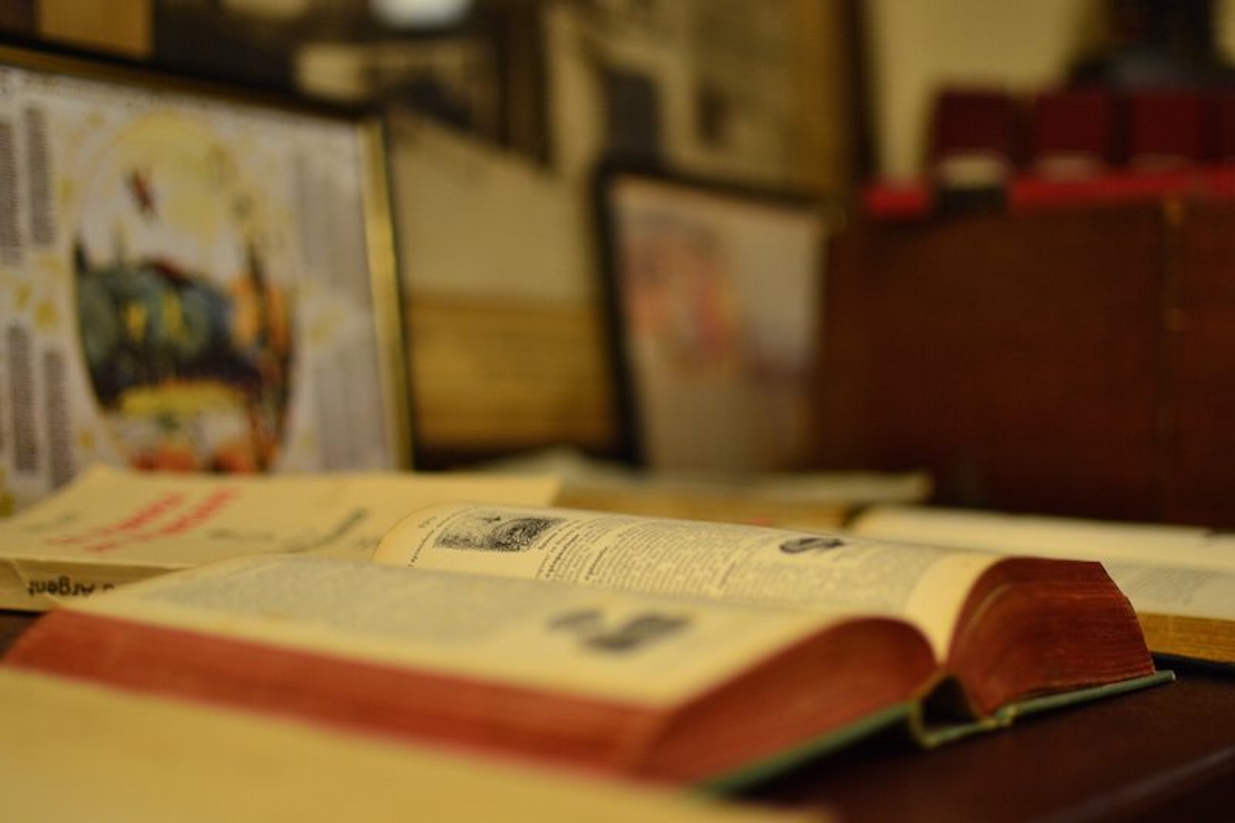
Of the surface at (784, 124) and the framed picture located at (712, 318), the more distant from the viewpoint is the surface at (784, 124).
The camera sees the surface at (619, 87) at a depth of 106.9 cm.
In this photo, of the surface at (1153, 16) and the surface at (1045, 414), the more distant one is the surface at (1153, 16).
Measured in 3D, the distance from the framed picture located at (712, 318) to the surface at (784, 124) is 24.1 cm.
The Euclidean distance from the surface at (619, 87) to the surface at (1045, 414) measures 34.1 cm.
